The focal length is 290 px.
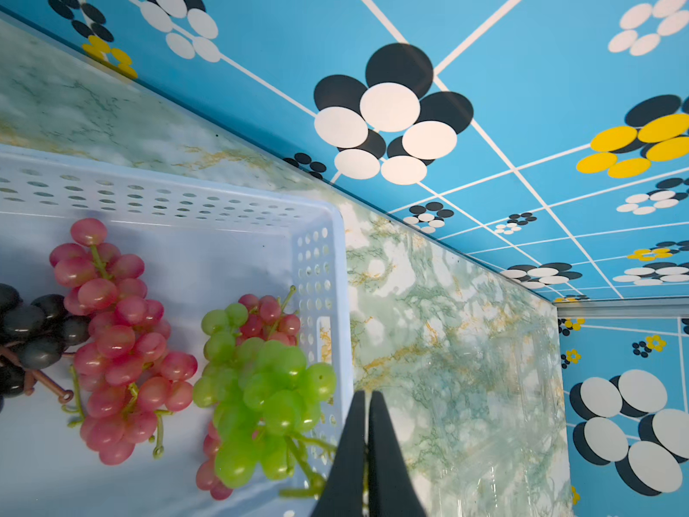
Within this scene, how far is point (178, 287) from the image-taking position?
0.257 m

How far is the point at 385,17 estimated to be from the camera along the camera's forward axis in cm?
19.0

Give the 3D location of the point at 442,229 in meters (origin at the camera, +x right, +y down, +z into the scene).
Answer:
(0.166, -0.046, 0.473)

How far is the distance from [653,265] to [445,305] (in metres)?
0.385

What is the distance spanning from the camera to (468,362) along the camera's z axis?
0.477m

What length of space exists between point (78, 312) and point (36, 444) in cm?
8.3

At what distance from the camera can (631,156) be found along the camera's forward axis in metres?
0.264

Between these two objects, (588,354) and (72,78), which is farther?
(588,354)

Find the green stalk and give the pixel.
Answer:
(304,466)

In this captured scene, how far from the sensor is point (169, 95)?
290 millimetres

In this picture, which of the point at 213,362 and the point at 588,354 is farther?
the point at 588,354

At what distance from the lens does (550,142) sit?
267 millimetres

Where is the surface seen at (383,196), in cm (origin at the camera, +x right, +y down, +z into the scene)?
(5.8, -8.4, 40.6)

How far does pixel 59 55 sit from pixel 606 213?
23.32 inches

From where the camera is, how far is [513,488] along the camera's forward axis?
0.497 meters

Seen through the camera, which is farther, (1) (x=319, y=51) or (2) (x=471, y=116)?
(2) (x=471, y=116)

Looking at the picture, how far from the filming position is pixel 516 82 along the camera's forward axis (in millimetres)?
216

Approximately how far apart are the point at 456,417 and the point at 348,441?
17.42 inches
